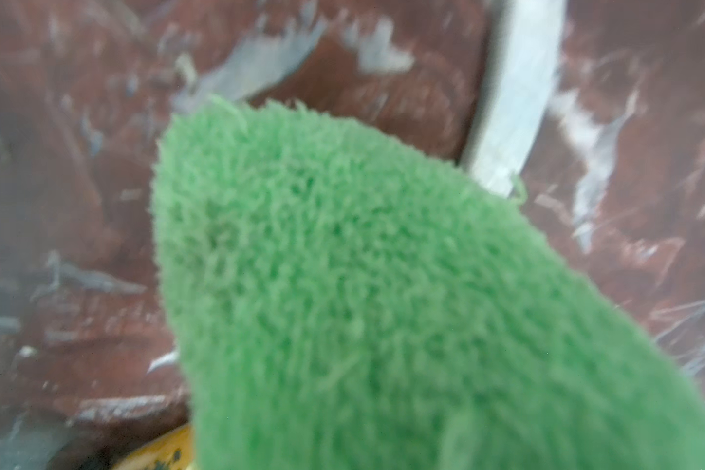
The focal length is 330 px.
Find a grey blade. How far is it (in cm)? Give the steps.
Location: (519, 63)
Opposite edges: (489, 44), (558, 56)
Apparent size = √((558 − 489)² + (56 − 44)²) = 70 px
Real size ≈ 1.5 cm
Distance from the camera = focal length × real size ÷ apparent size = 330 × 1.5 ÷ 70 = 7.1 cm
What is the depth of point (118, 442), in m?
0.14
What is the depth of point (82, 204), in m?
0.08
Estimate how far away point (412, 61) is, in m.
0.07
